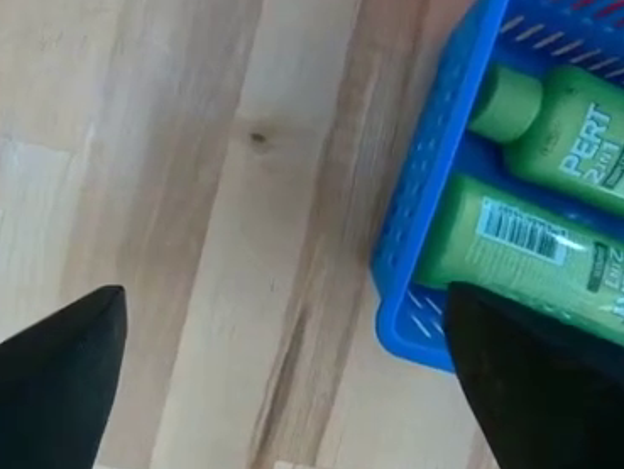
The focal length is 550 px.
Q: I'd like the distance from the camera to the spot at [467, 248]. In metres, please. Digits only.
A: 0.175
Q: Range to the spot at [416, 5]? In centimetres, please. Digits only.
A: 18.9
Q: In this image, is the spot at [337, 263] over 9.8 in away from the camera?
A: No
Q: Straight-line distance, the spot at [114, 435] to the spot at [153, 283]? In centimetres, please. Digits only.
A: 5.5
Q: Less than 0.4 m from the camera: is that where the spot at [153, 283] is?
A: Yes
